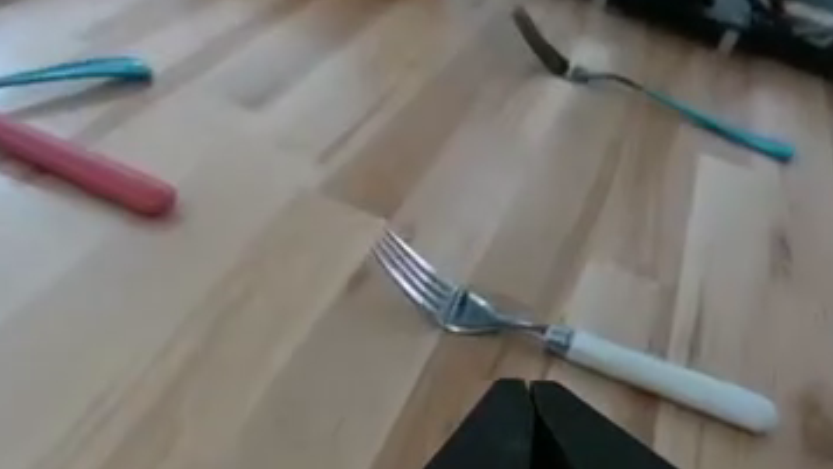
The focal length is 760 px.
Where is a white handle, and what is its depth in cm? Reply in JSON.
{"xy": [710, 395], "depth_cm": 29.1}
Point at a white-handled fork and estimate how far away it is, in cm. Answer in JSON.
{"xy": [451, 304], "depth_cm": 30.6}
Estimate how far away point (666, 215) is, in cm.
39.7
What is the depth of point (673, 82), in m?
0.529
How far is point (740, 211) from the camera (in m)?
0.418
